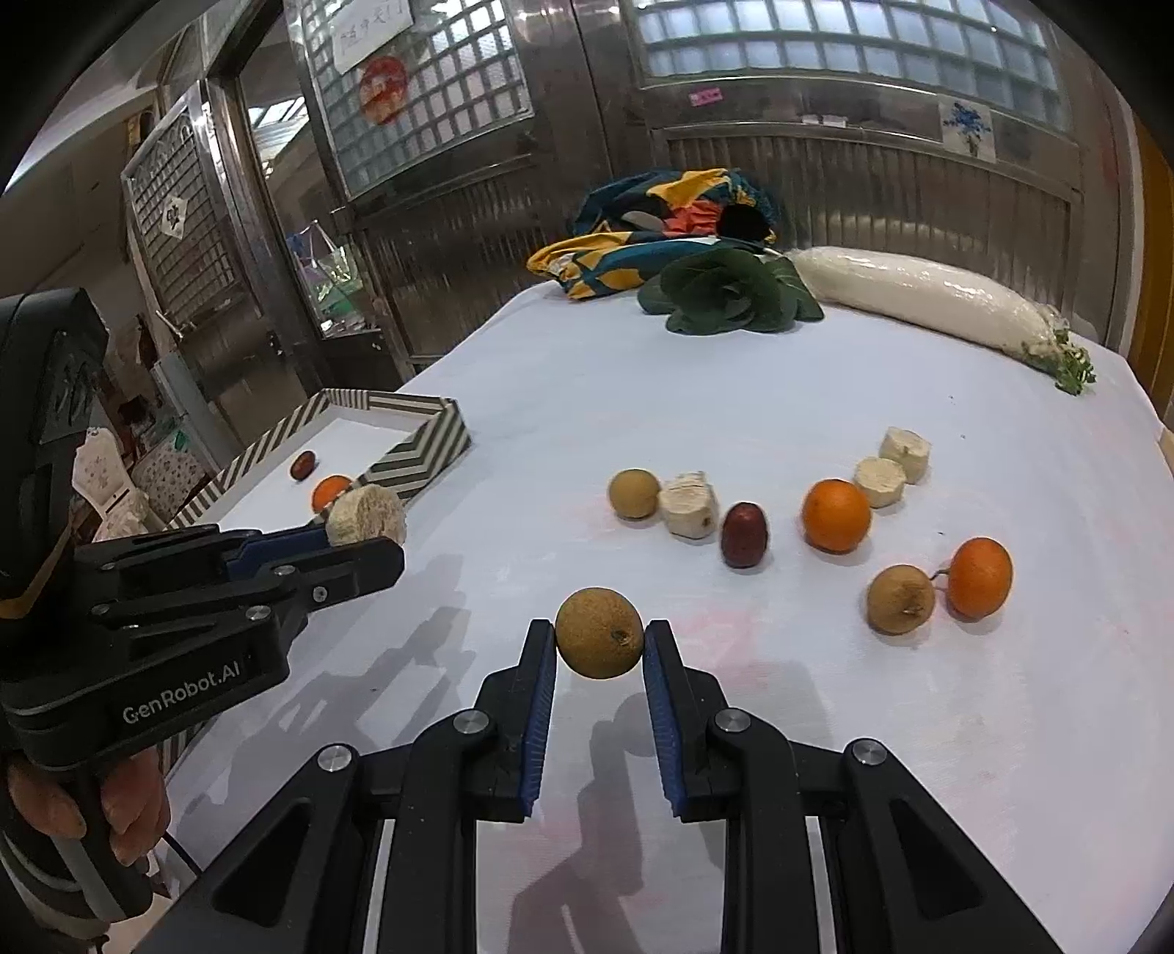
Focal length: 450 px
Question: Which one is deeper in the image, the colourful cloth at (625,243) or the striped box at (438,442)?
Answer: The colourful cloth.

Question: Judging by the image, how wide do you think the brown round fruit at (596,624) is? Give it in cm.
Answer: 2 centimetres.

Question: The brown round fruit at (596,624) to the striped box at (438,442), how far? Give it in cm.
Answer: 21 centimetres.

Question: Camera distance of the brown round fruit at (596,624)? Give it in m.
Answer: 0.11 metres.

